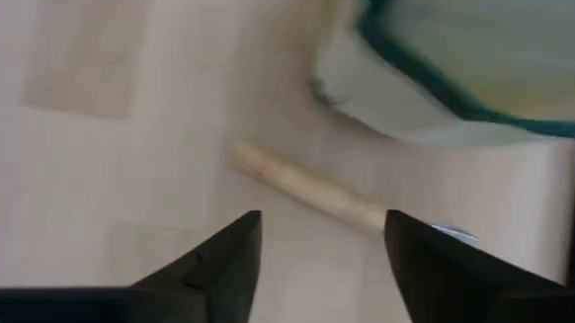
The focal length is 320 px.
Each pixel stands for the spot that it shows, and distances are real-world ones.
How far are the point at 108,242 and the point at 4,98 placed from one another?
0.275ft

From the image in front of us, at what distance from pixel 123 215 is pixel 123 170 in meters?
0.02

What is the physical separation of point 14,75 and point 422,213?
9.15 inches

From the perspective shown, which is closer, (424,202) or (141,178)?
(141,178)

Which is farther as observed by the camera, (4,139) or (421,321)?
(4,139)

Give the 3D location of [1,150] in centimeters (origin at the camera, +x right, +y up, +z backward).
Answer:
(-13.5, 0.5, -15.1)

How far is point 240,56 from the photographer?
0.18 meters

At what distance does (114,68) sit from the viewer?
0.534ft

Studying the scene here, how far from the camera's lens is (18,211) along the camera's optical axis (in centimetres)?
15.1

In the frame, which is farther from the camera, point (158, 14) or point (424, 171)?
point (424, 171)

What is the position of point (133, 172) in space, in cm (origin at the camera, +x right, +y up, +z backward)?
(-7.9, -0.6, -16.3)

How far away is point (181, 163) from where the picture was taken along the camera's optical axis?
0.552 ft

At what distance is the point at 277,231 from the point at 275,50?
102 mm

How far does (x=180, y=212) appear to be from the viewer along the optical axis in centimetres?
16.7

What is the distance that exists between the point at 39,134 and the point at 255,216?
128 millimetres

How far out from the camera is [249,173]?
17.6 centimetres

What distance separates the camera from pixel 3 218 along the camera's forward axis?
150mm

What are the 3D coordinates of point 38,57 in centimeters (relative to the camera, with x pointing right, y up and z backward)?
(-12.1, 5.0, -15.5)

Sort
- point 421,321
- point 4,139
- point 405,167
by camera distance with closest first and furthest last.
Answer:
1. point 421,321
2. point 4,139
3. point 405,167

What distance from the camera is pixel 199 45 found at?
172mm

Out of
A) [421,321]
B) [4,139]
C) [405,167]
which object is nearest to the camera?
[421,321]

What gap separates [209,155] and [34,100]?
0.09 meters

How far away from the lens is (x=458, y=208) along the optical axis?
205 mm
